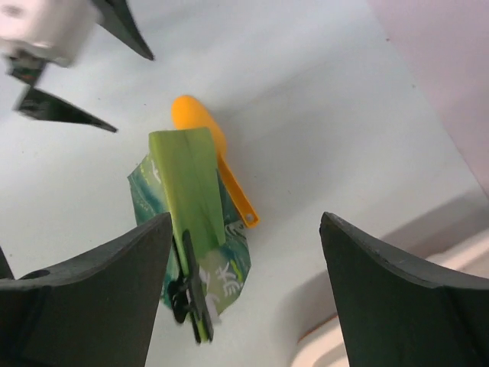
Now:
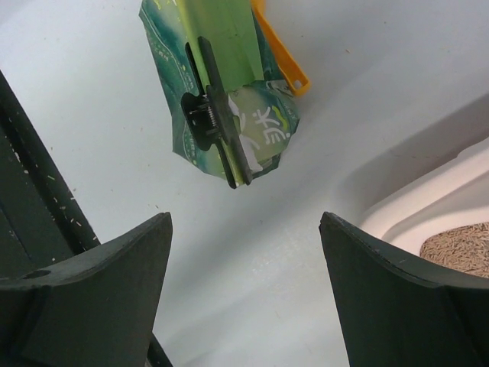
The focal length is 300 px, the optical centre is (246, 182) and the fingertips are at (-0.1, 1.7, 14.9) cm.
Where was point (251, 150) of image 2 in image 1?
[213, 304]
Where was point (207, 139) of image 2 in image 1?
[183, 314]
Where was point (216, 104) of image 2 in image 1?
[191, 281]
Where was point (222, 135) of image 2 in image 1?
[195, 310]
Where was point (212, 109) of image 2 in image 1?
[189, 290]
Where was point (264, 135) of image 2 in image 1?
[224, 289]
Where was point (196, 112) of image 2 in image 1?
[177, 294]
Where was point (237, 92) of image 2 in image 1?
[204, 255]
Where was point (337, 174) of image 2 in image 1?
[278, 293]
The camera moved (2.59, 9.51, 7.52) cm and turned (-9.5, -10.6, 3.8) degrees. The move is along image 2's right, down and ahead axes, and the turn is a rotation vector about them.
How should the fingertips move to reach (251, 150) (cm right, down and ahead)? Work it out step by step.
Same point in image 1: (213, 304)
Lens distortion: small
Corrected for the turn = (213, 304) rotated by (9.5, 10.6, -3.8) degrees = (275, 249)
Shift in y = 249 - 150 = 99 px
Pixels from centre = 249 - 182 = 67 px
Depth = (focal length * move down - pixels from centre * move ahead) / shift = (300 * 9.51 - 67 * 7.52) / 99 = (2853 - 503.84) / 99 = 2349.16 / 99 = 23.7 cm
Right of the camera = (x - centre x) * depth / focal length = (251 - 246) * 23.7 / 300 = 0.4 cm
Down from the camera = (y - centre y) * depth / focal length = (150 - 182) * 23.7 / 300 = -2.5 cm
From the fingertips = (right, down, depth) - fingertips = (0.4, -2.5, 23.7) - (-0.1, 1.7, 14.9) = (0.5, -4.2, 8.8) cm
Would the fingertips close on that exact spot? no
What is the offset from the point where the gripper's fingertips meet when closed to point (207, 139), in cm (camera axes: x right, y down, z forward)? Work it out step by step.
Same point in image 1: (183, 314)
Lens distortion: small
Corrected for the turn = (183, 314) rotated by (9.5, 10.6, -3.8) degrees = (248, 258)
Shift in y = 258 - 139 = 119 px
Pixels from centre = 258 - 182 = 76 px
Depth = (focal length * move down - pixels from centre * move ahead) / shift = (300 * 9.51 - 76 * 7.52) / 119 = (2853 - 571.52) / 119 = 2281.48 / 119 = 19.2 cm
Right of the camera = (x - centre x) * depth / focal length = (207 - 246) * 19.2 / 300 = -2.5 cm
Down from the camera = (y - centre y) * depth / focal length = (139 - 182) * 19.2 / 300 = -2.8 cm
From the fingertips = (right, down, depth) - fingertips = (-2.5, -2.8, 19.2) - (-0.1, 1.7, 14.9) = (-2.4, -4.5, 4.3) cm
Would the fingertips close on that exact spot? no
